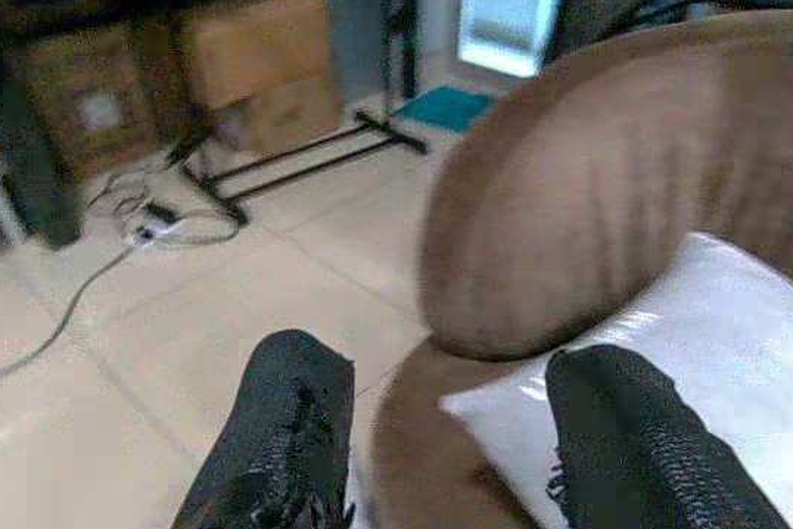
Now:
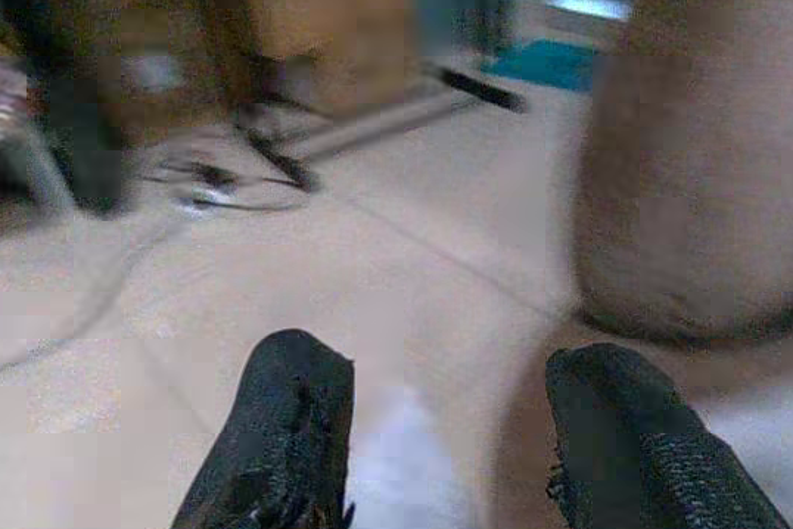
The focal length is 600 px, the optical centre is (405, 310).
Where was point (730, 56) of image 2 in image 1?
[501, 203]
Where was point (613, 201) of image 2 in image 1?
[443, 279]
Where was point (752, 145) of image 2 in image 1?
[517, 251]
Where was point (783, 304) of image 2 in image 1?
[550, 338]
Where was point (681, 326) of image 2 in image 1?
[489, 352]
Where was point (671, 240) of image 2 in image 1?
[476, 304]
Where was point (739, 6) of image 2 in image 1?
[505, 176]
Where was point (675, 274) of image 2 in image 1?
[481, 323]
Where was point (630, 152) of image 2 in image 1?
[450, 253]
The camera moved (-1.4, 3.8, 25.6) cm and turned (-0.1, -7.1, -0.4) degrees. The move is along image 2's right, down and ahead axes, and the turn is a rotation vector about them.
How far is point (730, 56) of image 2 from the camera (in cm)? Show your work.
Same point in image 1: (501, 203)
Lens distortion: small
Corrected for the turn = (501, 203) rotated by (0.1, 7.1, 0.4) degrees = (580, 200)
Shift in x = 580 − 730 = -150 px
Pixels from centre = 580 − 405 = 175 px
Depth = (focal length × move right − pixels from centre × move ahead) ÷ shift = (600 × (-1.4) − 175 × 25.6) ÷ (-150) = (-840 − 4480) ÷ (-150) = -5320 ÷ (-150) = 35.5 cm
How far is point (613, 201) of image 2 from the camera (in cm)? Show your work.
Same point in image 1: (443, 279)
Lens distortion: small
Corrected for the turn = (443, 279) rotated by (0.1, 7.1, 0.4) degrees = (519, 278)
Shift in x = 519 − 613 = -94 px
Pixels from centre = 519 − 405 = 114 px
Depth = (focal length × move right − pixels from centre × move ahead) ÷ shift = (600 × (-1.4) − 114 × 25.6) ÷ (-94) = (-840 − 2918.4) ÷ (-94) = -3758.4 ÷ (-94) = 40.0 cm
